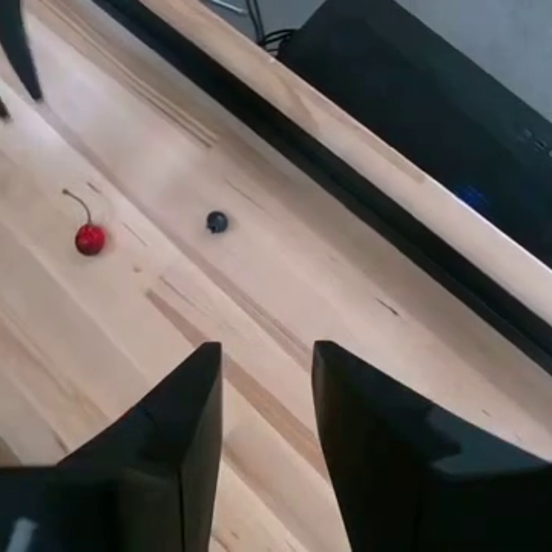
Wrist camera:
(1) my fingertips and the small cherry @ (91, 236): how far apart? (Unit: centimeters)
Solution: It's 28.8 centimeters.
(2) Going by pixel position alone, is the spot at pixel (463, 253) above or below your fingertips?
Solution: In the 2D image, the spot at pixel (463, 253) is above the fingertips.
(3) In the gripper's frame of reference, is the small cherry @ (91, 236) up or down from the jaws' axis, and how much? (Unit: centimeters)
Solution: Go 4.6 centimeters down.
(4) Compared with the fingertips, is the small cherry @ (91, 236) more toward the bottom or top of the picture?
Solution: The small cherry @ (91, 236) is nearer the top of the picture than the fingertips.
